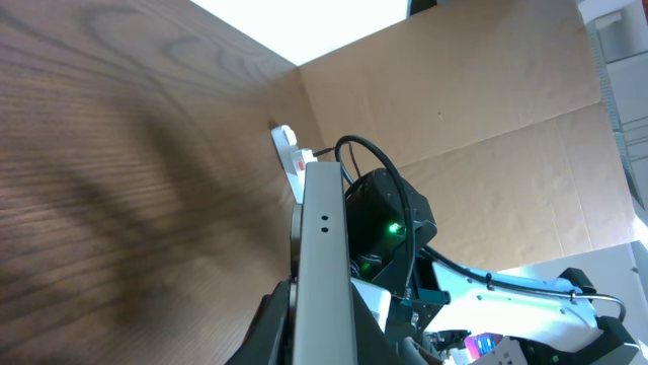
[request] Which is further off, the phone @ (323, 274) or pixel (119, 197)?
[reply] Pixel (119, 197)
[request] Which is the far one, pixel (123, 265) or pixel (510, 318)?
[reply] Pixel (510, 318)
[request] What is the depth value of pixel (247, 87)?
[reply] 61.1 centimeters
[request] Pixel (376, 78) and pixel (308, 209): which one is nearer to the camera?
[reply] Pixel (308, 209)
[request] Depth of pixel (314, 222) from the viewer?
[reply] 9.5 centimeters
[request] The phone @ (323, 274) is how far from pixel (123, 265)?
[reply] 23.6 centimeters
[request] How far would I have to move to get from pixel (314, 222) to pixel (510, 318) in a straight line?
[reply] 30.8 centimeters
